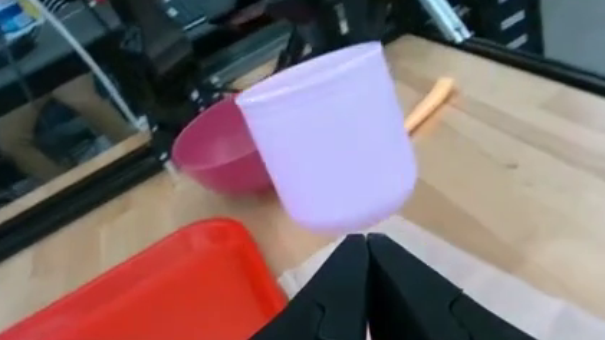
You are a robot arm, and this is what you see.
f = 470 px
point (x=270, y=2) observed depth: 30.8 centimeters
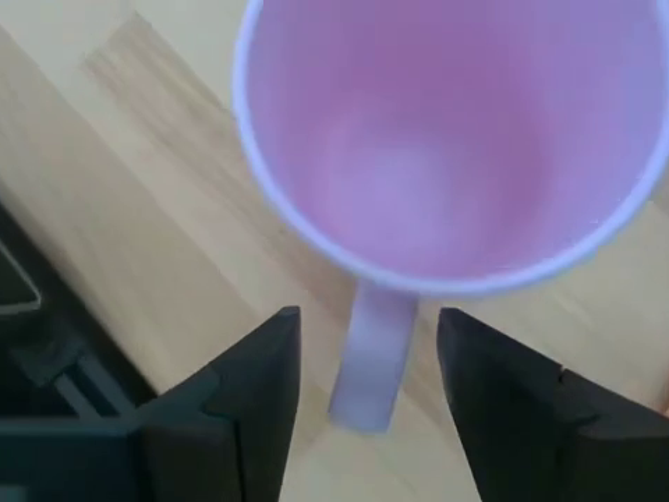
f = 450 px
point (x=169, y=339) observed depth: 17.9 centimeters
